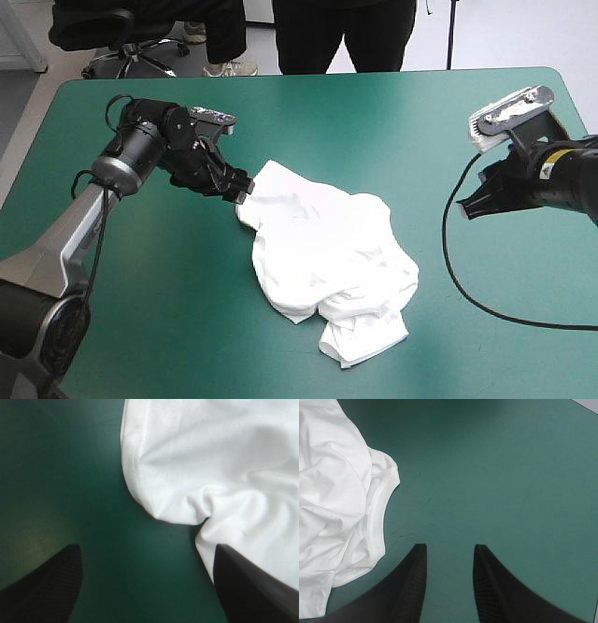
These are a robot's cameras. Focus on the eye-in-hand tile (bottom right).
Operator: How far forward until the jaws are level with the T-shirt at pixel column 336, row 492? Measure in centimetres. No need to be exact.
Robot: 22
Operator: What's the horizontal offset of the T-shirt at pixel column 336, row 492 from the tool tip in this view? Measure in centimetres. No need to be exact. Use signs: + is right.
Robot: -17
